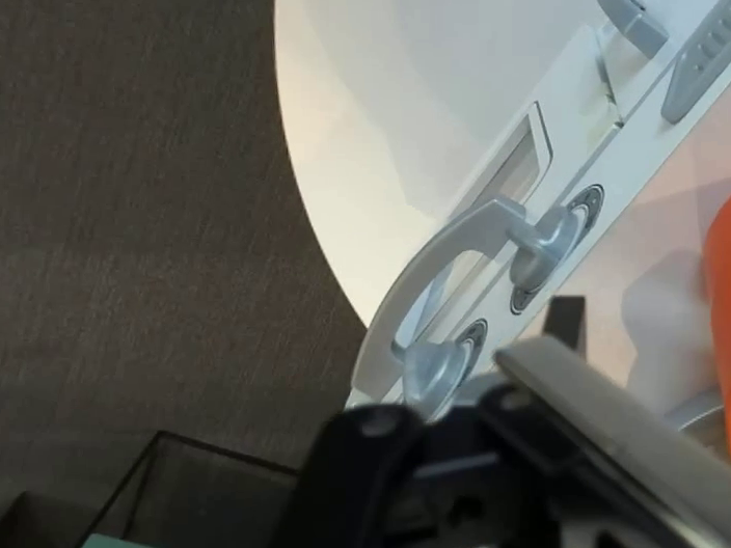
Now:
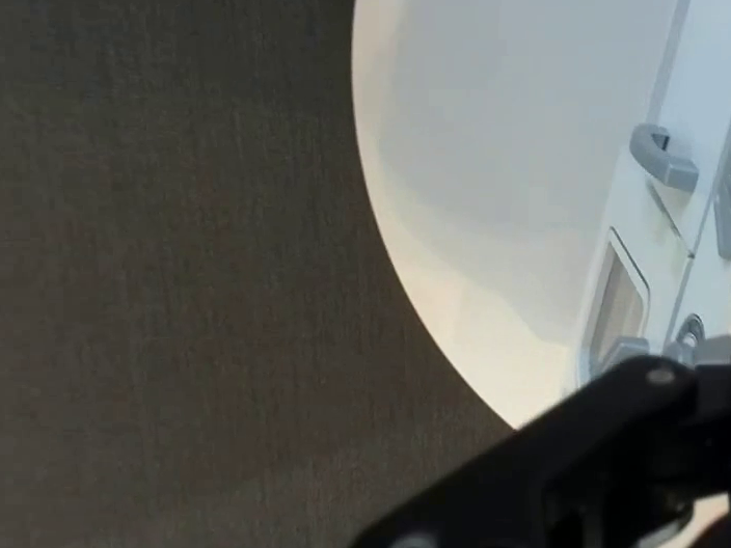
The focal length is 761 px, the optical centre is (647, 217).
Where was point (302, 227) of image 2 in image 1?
[203, 4]
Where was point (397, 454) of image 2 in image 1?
[212, 282]
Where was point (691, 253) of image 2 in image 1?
[621, 121]
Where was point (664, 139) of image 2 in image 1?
[639, 6]
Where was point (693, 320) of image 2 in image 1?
[593, 190]
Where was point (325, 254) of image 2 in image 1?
[217, 43]
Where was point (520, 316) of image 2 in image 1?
[396, 167]
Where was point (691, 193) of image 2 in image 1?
[649, 58]
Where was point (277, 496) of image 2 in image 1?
[61, 276]
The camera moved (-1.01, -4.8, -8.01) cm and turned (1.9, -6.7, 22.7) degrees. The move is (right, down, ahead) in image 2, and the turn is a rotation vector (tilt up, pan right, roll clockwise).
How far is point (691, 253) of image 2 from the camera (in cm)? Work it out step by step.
Same point in image 1: (621, 121)
Lens distortion: small
Corrected for the turn = (621, 121) rotated by (-1.9, 6.7, -22.7) degrees = (678, 146)
Shift in y = 146 − 253 = -107 px
Pixels from centre = 146 − 217 = -71 px
Depth = (focal length × move down − pixels from centre × move ahead) ÷ shift = (761 × (-4.8) − (-71) × (-8.01)) ÷ (-107) = (-3652.8 − 568.71) ÷ (-107) = -4221.51 ÷ (-107) = 39.5 cm
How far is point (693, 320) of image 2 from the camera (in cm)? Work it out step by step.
Same point in image 1: (593, 190)
Lens distortion: small
Corrected for the turn = (593, 190) rotated by (-1.9, 6.7, -22.7) degrees = (679, 220)
Shift in y = 220 − 320 = -100 px
Pixels from centre = 220 − 217 = 3 px
Depth = (focal length × move down − pixels from centre × move ahead) ÷ shift = (761 × (-4.8) − 3 × (-8.01)) ÷ (-100) = (-3652.8 − (-24.03)) ÷ (-100) = -3628.77 ÷ (-100) = 36.3 cm
